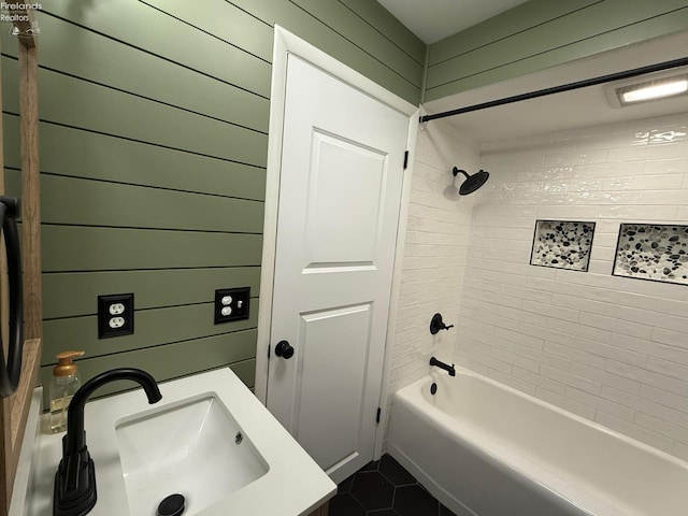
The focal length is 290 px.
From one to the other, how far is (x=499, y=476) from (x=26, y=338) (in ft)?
5.89

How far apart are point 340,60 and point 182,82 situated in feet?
2.21

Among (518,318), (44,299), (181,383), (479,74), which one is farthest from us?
(518,318)

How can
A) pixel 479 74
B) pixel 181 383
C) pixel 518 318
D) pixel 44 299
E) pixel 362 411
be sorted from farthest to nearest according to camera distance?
pixel 518 318, pixel 362 411, pixel 479 74, pixel 181 383, pixel 44 299

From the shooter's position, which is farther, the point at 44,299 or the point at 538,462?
the point at 538,462

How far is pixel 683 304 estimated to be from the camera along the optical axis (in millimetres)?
1450

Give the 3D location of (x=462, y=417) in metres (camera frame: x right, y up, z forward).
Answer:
(0.86, -1.16, 2.14)

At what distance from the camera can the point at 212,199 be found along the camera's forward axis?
100 centimetres

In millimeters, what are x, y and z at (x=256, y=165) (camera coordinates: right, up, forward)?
(-322, 342, 1080)

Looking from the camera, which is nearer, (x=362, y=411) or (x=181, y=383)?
(x=181, y=383)

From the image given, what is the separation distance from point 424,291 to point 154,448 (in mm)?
1572

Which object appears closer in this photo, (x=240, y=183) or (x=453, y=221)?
(x=240, y=183)

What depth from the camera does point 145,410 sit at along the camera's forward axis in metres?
0.85

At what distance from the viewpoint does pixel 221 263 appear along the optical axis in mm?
1053

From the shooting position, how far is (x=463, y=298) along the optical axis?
2.29 m

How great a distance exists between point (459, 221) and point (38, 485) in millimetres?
2231

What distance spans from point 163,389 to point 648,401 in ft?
7.52

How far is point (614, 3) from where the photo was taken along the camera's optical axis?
1.08 meters

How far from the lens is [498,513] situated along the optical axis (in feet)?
4.44

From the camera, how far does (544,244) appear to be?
6.35 feet

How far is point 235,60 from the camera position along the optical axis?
39.3 inches

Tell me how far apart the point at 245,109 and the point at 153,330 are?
0.81 meters

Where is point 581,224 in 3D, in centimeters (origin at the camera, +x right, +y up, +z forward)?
(147, 21, 182)
